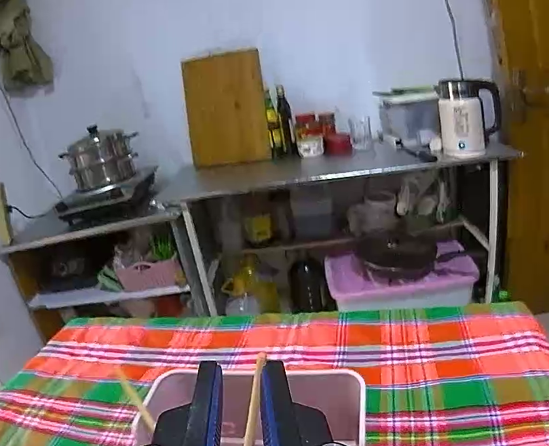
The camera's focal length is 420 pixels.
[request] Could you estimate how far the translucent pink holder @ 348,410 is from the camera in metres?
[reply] The translucent pink holder @ 348,410 sits about 0.26 meters away.
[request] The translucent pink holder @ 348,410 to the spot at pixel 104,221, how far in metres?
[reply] The distance is about 1.22 meters.
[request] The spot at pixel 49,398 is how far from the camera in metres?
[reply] That's 0.47 meters.
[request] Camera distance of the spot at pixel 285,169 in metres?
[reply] About 1.40 meters.
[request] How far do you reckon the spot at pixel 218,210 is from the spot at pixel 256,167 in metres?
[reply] Best guess: 0.23 meters.
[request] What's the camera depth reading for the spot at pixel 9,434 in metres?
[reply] Maybe 0.40 meters.
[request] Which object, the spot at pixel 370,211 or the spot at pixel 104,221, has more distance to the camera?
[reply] The spot at pixel 370,211, by depth.
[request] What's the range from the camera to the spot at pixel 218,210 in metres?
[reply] About 1.60 meters from the camera.
